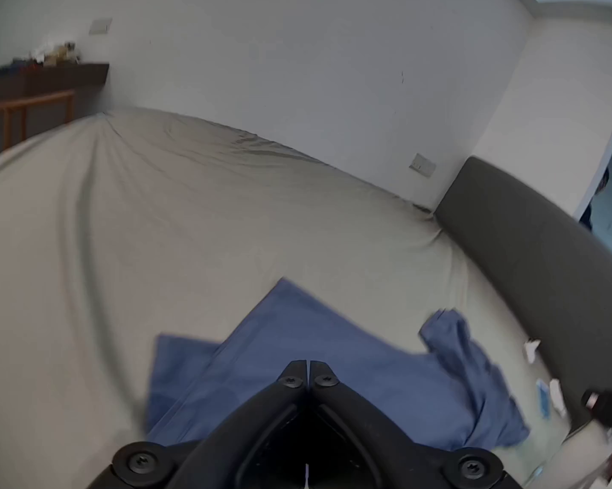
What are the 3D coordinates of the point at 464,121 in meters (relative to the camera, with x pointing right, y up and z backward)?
(0.971, 0.778, -1.173)

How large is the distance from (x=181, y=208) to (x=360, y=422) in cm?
49.2

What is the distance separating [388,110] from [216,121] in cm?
92.2

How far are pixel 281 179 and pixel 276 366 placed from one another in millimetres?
644

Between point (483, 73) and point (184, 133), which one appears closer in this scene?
point (184, 133)

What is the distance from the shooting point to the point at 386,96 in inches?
43.89

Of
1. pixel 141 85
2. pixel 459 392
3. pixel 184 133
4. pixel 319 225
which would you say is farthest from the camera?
pixel 141 85

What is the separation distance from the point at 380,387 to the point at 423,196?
56.47 inches

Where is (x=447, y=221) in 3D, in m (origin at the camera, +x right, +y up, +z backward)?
(0.873, 0.154, -1.337)

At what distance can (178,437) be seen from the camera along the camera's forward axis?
157mm

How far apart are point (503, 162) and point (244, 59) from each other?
150.7 cm

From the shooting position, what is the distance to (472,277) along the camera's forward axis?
861 millimetres

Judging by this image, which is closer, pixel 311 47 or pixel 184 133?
pixel 184 133

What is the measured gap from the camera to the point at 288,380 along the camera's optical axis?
0.282 feet

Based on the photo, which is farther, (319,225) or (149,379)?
(319,225)

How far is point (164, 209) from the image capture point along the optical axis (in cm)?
42.3

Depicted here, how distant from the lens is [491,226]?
1010 mm

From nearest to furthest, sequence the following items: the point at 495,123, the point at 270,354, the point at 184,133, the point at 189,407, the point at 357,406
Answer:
the point at 357,406 → the point at 189,407 → the point at 270,354 → the point at 184,133 → the point at 495,123

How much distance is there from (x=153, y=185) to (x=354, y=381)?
0.554m

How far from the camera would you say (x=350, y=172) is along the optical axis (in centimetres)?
135.4

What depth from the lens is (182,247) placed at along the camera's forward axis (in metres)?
0.366

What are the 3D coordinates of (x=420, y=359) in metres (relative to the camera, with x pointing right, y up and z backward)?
(0.203, -0.203, -0.368)

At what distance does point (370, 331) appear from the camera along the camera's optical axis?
1.280ft
